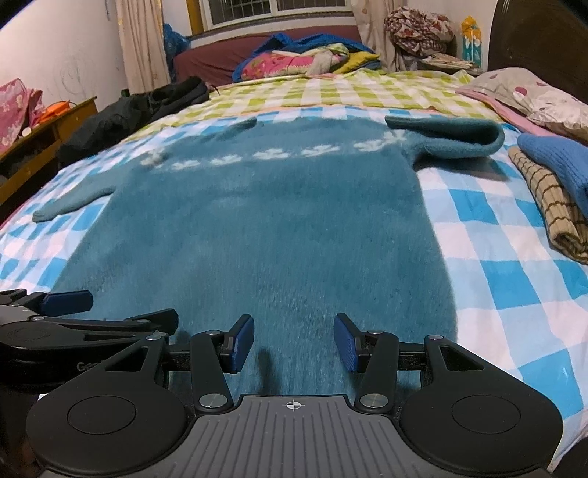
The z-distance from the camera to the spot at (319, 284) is 21 centimeters.
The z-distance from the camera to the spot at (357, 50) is 150 centimeters.
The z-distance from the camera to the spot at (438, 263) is 20 centimeters.
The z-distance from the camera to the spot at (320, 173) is 31 centimeters.
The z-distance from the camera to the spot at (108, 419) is 4 centimeters.
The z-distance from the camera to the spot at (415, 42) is 132 centimeters.
